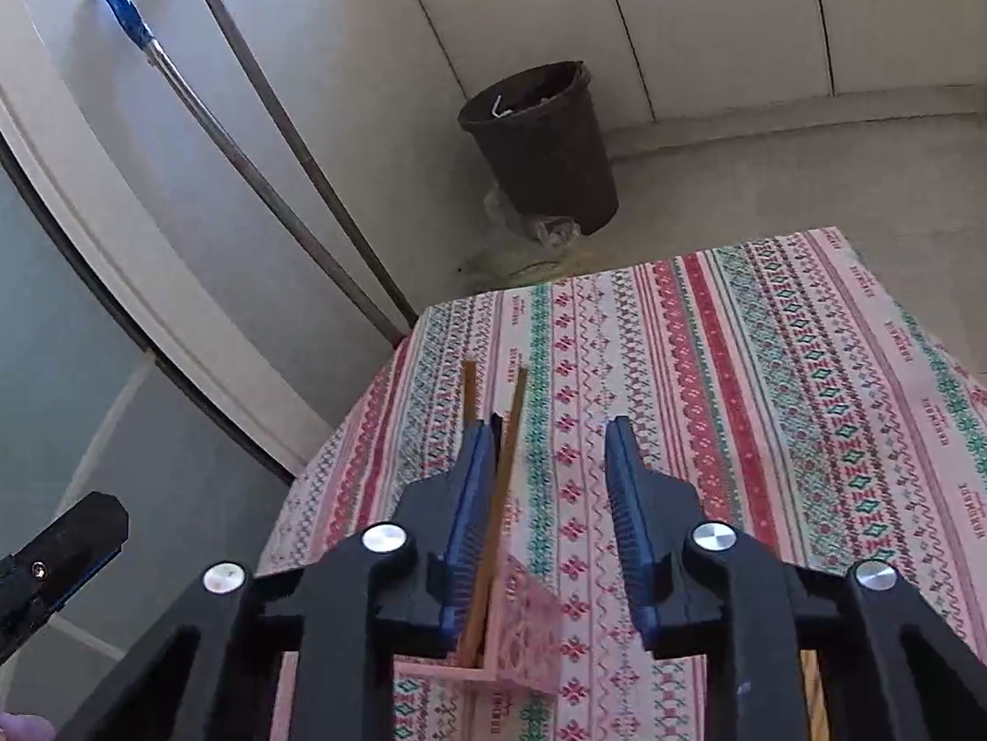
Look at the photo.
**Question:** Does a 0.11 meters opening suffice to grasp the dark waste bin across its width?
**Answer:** No

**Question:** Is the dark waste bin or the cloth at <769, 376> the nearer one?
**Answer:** It's the cloth.

